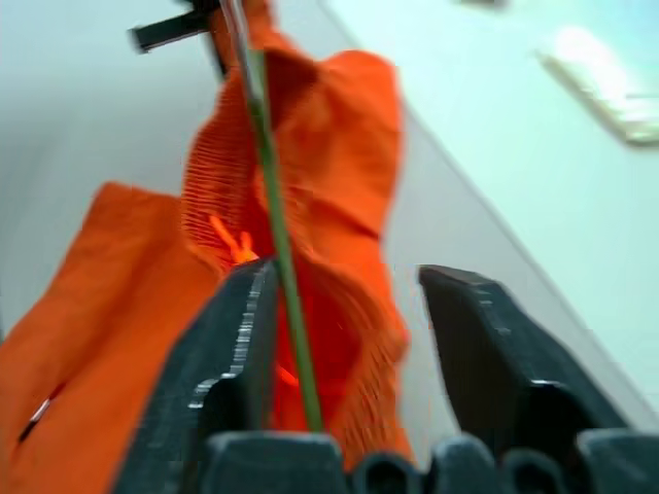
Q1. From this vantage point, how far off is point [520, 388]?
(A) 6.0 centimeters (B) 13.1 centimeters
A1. A

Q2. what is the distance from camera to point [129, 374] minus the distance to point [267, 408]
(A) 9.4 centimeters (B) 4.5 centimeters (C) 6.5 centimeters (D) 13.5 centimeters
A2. D

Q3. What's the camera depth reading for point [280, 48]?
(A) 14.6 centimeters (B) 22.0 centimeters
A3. A

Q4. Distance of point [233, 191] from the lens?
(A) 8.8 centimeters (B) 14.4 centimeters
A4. B

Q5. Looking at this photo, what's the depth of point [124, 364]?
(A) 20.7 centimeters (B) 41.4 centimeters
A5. A

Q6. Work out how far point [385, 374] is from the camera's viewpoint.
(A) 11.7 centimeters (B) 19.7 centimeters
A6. A

